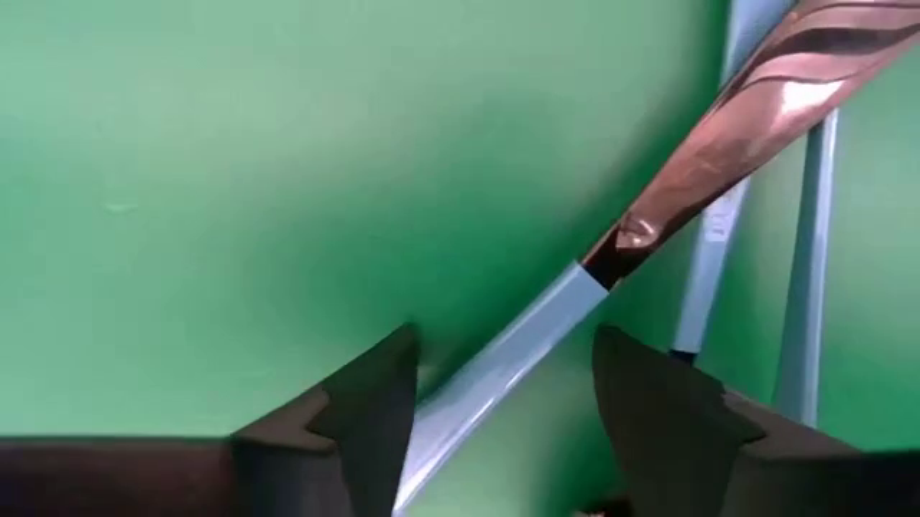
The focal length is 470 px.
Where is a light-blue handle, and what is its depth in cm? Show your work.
Pixel: (495, 376)
Edges: (462, 368), (498, 401)
Span in pixels = √((498 − 462)² + (401 − 368)²) = 49 px
Actual span ≈ 1.0 cm
Distance = focal length × actual span / span in pixels = 470 × 1.0 / 49 = 9.6 cm
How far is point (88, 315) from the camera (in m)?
0.10
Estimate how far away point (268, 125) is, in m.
0.10
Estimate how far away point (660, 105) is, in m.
0.09
